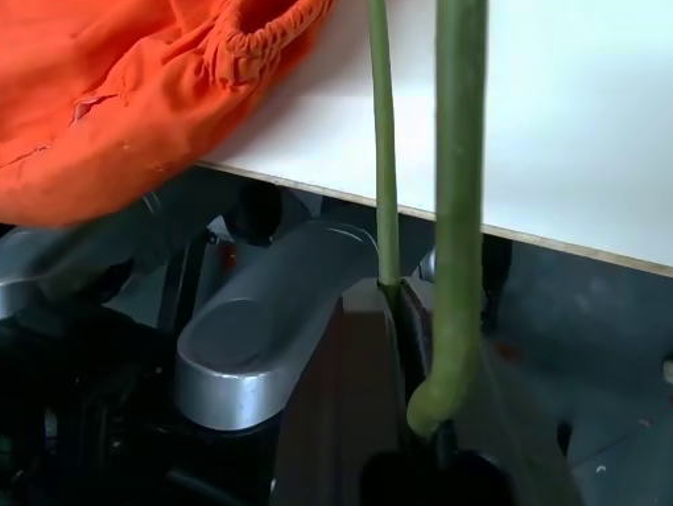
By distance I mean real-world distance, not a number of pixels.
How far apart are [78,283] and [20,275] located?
0.165 ft

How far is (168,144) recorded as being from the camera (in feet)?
0.597

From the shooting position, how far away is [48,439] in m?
0.295

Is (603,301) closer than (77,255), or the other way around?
(77,255)

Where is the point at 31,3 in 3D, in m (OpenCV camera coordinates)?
(-0.126, -0.103, 0.211)

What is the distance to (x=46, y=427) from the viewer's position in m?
0.295

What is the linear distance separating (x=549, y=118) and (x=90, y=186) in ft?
0.553

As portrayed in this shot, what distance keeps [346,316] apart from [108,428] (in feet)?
0.937

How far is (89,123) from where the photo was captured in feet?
0.620

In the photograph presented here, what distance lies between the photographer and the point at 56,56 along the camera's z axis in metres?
0.198

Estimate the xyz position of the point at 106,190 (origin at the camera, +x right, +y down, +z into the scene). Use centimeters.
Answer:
(-9.1, -2.5, 20.5)

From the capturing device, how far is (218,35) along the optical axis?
0.158 meters

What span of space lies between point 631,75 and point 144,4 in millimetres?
165

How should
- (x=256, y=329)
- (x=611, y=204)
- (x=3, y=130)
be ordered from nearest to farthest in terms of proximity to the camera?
(x=611, y=204), (x=3, y=130), (x=256, y=329)

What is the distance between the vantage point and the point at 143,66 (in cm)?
17.7

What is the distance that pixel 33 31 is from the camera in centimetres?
20.6

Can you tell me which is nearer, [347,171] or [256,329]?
[347,171]
